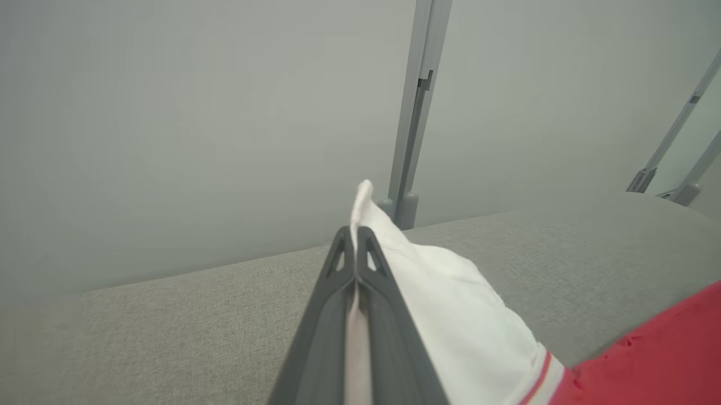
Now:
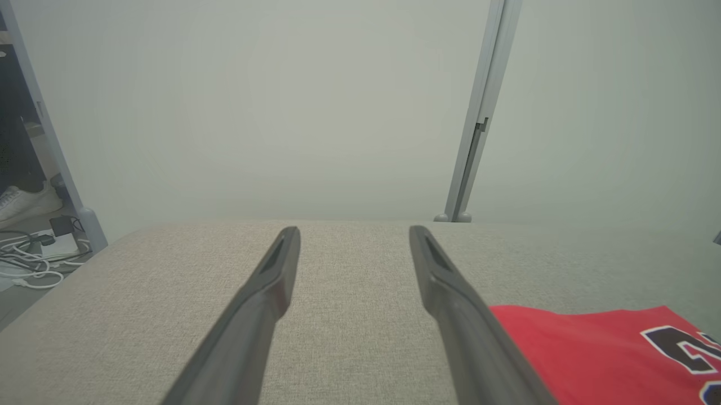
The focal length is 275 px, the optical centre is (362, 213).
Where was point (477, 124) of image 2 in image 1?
[420, 80]
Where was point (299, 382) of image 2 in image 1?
out of view
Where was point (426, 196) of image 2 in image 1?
[363, 180]
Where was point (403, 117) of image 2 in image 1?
[320, 74]
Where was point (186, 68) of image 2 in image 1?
out of view
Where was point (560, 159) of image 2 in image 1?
[510, 119]
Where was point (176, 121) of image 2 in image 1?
out of view
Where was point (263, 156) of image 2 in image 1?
[98, 153]
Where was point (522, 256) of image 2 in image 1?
[540, 297]
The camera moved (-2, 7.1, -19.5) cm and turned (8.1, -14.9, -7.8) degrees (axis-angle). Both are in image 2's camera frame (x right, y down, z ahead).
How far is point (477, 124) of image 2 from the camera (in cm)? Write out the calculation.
Same point in image 1: (420, 80)
Lens distortion: small
With the camera's turn undone = (420, 80) rotated by (-8.1, 14.9, 7.8) degrees = (511, 129)
Parallax in x = 511 - 477 = 34 px
Pixels from centre = 511 - 362 = 149 px
Depth = (focal length * move right - pixels from centre * move ahead) / parallax = (275 * (-2) - 149 * (-19.5)) / 34 = (-550 - (-2905.5)) / 34 = 2355.5 / 34 = 69.3 cm
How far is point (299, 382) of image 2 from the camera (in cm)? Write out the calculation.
Same point in image 1: out of view, so can't triangulate
Estimated depth ~ 20.6 cm
